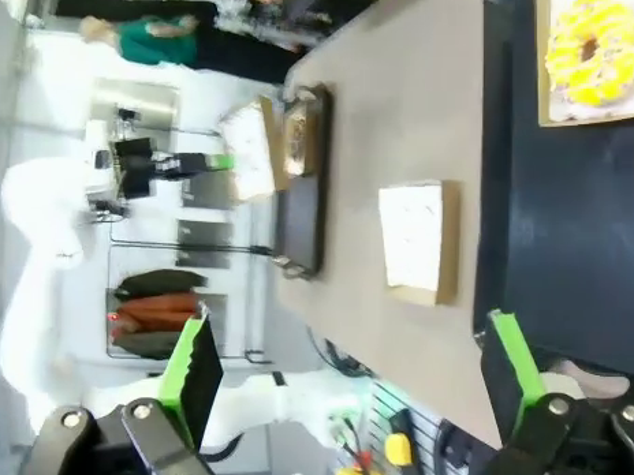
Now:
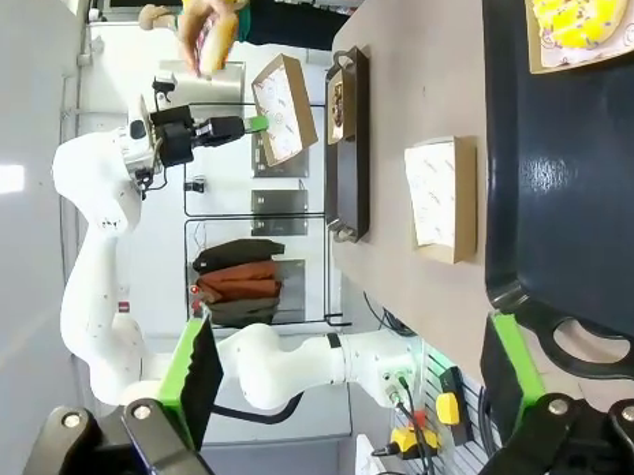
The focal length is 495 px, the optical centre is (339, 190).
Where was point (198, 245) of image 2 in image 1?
[121, 271]
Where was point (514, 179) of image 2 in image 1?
[505, 224]
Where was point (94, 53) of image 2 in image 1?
[28, 62]
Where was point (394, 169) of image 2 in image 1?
[357, 209]
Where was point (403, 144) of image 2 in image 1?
[374, 183]
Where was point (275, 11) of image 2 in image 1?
[215, 38]
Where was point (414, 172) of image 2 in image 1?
[388, 213]
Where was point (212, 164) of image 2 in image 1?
hidden
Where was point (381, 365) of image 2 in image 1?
[326, 405]
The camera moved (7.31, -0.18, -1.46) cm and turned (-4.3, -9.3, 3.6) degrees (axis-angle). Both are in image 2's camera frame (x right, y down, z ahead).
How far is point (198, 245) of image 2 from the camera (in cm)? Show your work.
Same point in image 1: (121, 271)
Lens distortion: too large to triangulate
Depth by eye ≈ 434.5 cm
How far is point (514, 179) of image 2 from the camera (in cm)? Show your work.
Same point in image 1: (505, 224)
Lens distortion: too large to triangulate
Depth by eye ≈ 45.6 cm
